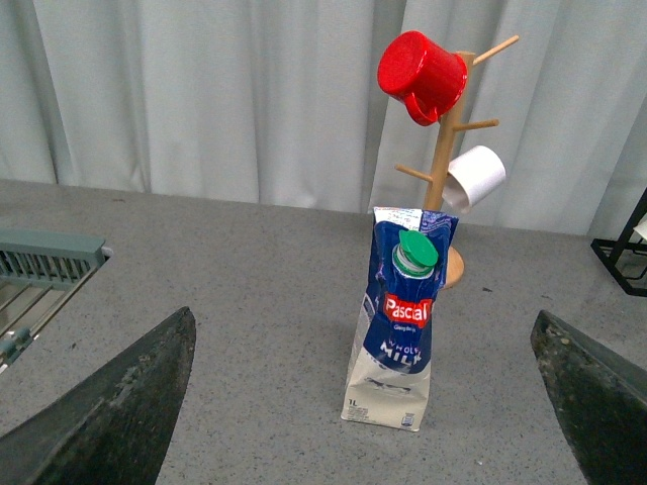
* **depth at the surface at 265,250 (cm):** 61.4
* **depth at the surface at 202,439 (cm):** 36.0
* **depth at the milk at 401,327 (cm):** 28.4
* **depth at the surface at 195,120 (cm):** 66.4
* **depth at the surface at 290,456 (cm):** 35.2
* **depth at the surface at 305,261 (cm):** 59.5
